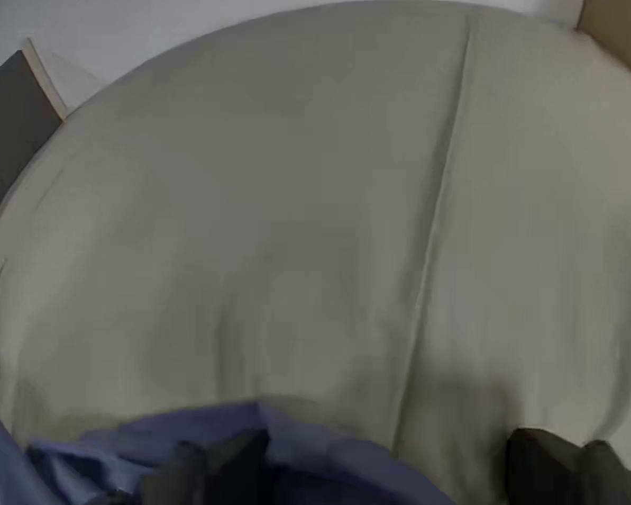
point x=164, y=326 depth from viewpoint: 12.6 centimeters.
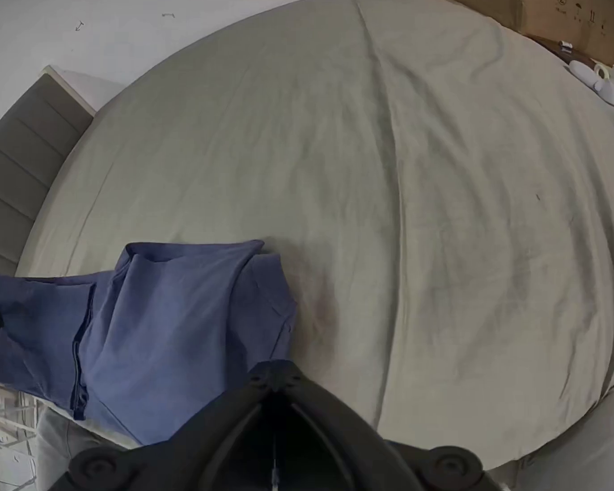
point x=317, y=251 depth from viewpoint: 19.0 centimeters.
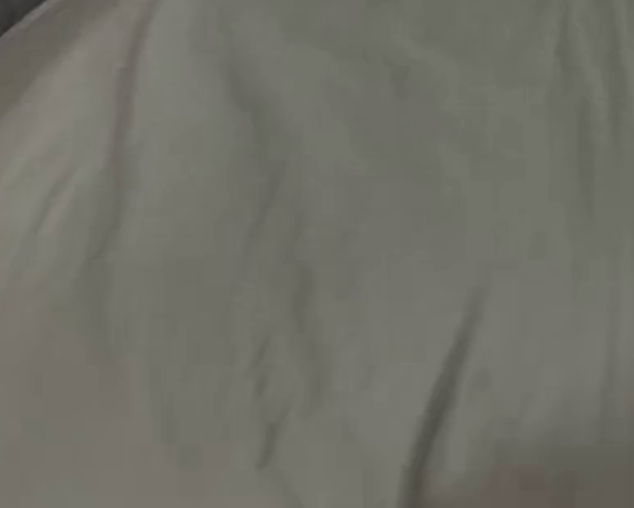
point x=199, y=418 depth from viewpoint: 13.5 centimeters.
